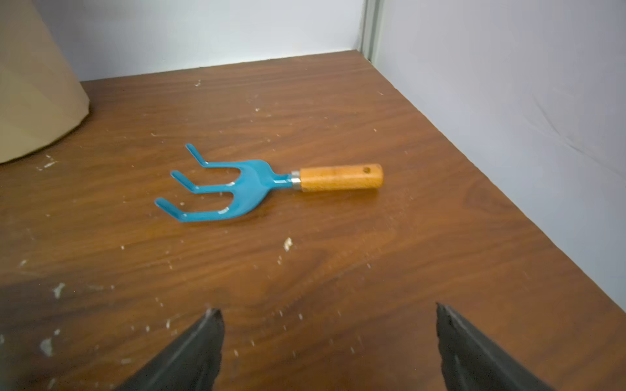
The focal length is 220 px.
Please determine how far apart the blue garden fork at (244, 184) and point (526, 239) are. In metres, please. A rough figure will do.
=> 0.27 metres
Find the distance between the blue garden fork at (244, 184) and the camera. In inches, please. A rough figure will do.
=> 8 inches
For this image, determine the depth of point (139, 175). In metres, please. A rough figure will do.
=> 0.24 metres
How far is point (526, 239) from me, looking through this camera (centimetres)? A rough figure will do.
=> 20 centimetres
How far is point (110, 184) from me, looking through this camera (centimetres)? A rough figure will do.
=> 23 centimetres
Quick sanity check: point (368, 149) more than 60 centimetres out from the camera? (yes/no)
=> No
